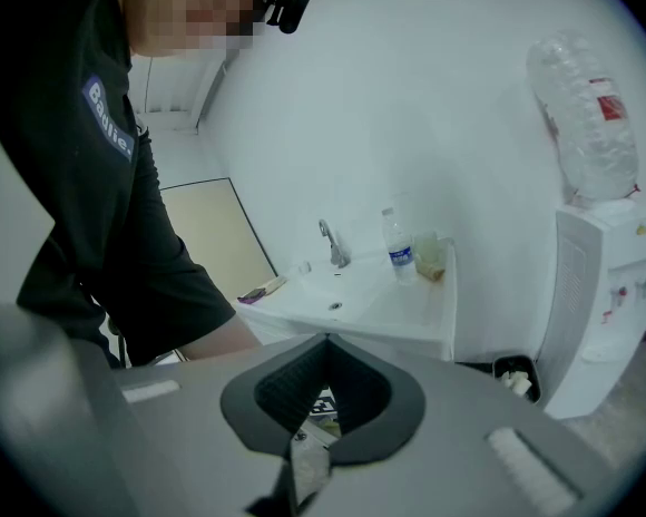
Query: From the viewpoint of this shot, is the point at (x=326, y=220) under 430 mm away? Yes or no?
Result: No
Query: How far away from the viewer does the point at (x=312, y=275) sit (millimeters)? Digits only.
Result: 999
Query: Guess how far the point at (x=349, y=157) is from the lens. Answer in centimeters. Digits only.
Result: 68.1
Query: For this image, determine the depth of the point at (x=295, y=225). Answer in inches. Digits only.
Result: 42.5
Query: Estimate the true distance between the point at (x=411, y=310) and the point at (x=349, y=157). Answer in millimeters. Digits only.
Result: 672
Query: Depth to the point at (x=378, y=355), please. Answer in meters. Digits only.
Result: 0.077
